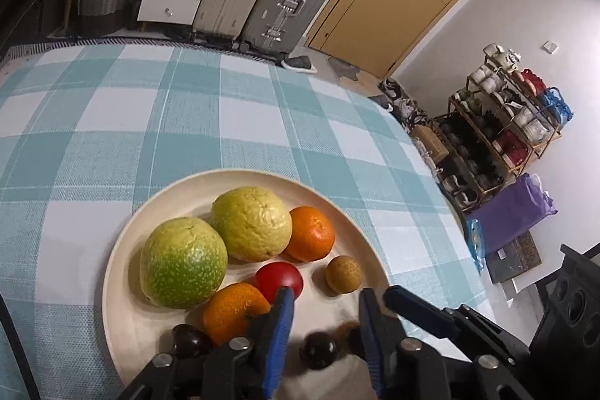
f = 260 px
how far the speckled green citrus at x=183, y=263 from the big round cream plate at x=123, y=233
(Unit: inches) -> approx. 2.1in
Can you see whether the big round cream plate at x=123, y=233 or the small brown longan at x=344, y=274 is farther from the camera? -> the small brown longan
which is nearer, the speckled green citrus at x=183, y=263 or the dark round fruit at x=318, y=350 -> the speckled green citrus
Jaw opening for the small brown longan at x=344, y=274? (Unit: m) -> approx. 0.031m
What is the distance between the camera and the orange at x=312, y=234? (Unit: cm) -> approx. 20.1cm
